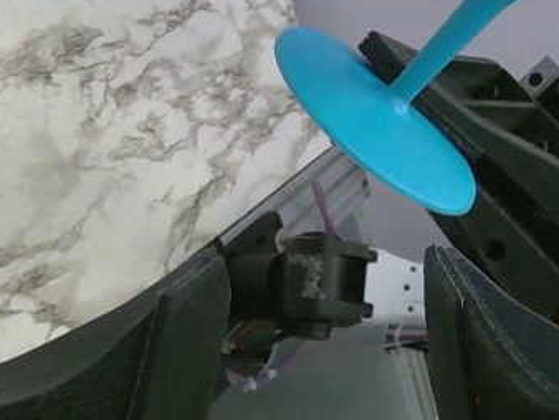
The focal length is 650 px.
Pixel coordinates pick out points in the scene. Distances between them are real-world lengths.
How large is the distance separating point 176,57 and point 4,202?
0.21 meters

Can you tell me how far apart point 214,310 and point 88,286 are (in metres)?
0.40

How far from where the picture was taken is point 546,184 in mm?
204

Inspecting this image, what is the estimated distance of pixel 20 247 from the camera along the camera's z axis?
0.46 metres

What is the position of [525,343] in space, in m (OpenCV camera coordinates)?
(0.033, 0.018, 0.085)

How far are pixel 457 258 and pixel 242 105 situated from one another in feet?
1.84

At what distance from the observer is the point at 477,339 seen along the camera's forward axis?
0.09 m

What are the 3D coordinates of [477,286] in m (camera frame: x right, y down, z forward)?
(0.034, 0.013, 0.110)

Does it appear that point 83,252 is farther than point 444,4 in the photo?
No

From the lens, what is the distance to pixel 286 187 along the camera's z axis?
72.5cm

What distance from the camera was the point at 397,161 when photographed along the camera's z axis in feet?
0.55

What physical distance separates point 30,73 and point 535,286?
0.39m

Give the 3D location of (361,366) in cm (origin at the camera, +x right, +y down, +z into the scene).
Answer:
(10.8, 20.3, 85.0)

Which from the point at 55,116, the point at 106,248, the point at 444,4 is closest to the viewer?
the point at 55,116

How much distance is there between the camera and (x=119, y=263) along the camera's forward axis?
20.98 inches

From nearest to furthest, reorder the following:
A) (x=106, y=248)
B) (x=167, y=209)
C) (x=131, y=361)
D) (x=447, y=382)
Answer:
(x=131, y=361)
(x=447, y=382)
(x=106, y=248)
(x=167, y=209)

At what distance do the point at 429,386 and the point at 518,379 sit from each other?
1.02 metres

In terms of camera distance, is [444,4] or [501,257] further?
[444,4]

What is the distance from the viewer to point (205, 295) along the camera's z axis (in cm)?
12.6

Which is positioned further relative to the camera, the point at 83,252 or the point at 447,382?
the point at 83,252

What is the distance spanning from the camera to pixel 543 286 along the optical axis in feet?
0.70

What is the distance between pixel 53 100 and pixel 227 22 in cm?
22.7

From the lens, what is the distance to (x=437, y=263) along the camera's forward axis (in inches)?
4.95
